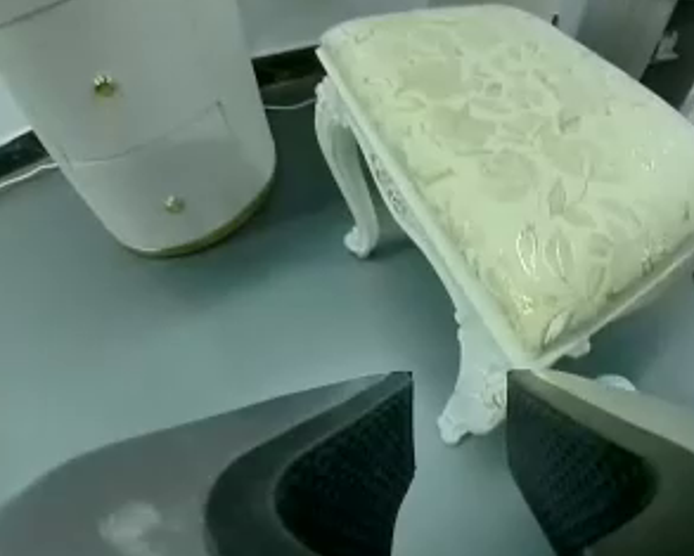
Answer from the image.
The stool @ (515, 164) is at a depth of 20 cm.
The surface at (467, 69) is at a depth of 24 cm.
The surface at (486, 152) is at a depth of 21 cm.
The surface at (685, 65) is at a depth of 102 cm.
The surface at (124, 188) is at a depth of 49 cm.
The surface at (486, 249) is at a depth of 19 cm.
